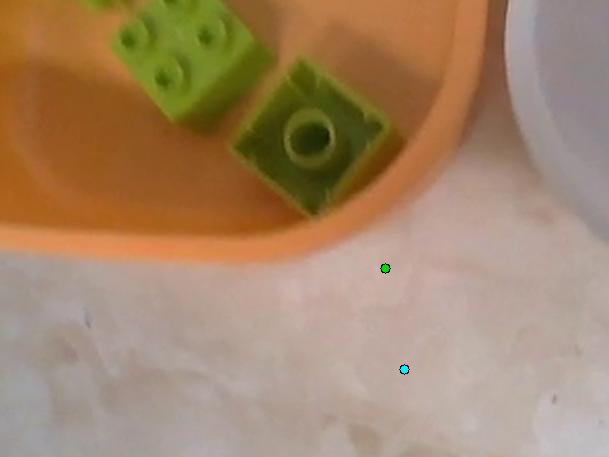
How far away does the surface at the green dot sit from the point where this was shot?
0.221 metres
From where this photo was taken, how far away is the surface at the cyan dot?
0.216 metres
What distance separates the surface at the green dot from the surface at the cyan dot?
0.028 metres
